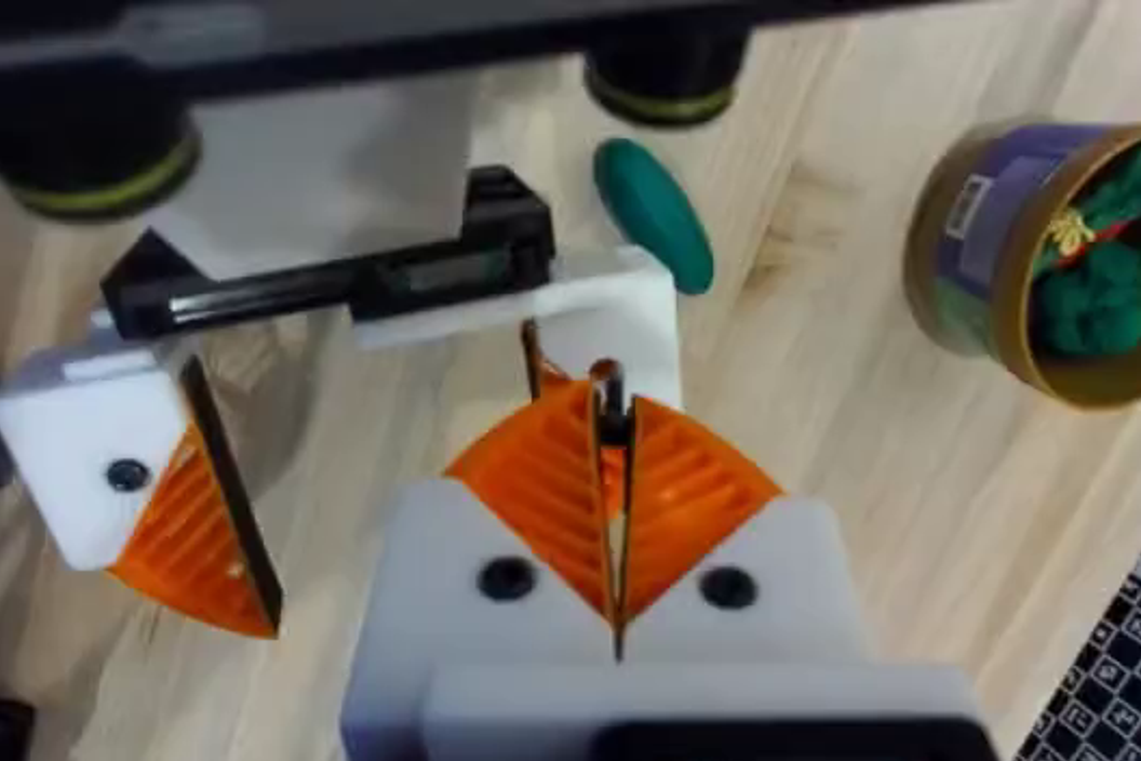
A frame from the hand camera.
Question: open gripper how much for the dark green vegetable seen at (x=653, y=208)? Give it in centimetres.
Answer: 3.4

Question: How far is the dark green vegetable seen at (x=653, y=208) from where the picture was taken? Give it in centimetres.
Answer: 36.9

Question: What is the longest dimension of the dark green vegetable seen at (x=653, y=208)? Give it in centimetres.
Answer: 8.9

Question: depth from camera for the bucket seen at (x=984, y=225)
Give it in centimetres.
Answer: 38.9

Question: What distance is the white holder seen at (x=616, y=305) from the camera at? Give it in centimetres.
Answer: 21.3

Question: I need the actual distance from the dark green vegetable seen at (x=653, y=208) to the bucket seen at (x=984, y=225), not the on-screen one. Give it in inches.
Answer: 6.5

